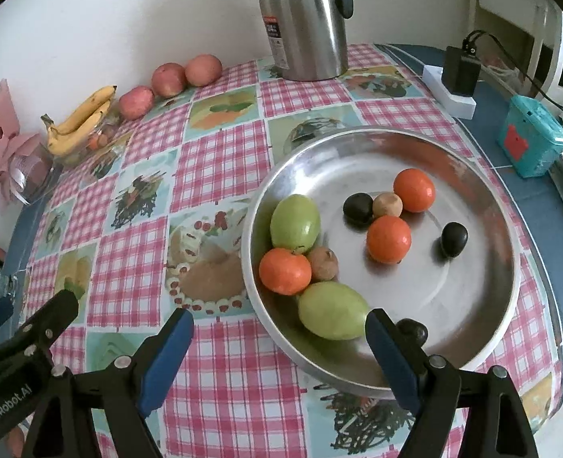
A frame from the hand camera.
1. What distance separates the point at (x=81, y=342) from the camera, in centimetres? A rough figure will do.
Estimated at 20 cm.
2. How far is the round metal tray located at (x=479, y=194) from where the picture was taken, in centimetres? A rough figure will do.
I'd say 17 cm.
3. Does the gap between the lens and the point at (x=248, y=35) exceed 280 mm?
yes
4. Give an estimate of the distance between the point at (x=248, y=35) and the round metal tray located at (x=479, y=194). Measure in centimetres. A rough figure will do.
About 49 cm apart.
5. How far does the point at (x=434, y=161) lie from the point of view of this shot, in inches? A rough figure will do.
The point at (x=434, y=161) sits about 8 in away.
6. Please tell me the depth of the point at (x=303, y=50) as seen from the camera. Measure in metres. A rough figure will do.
The depth is 0.30 m.
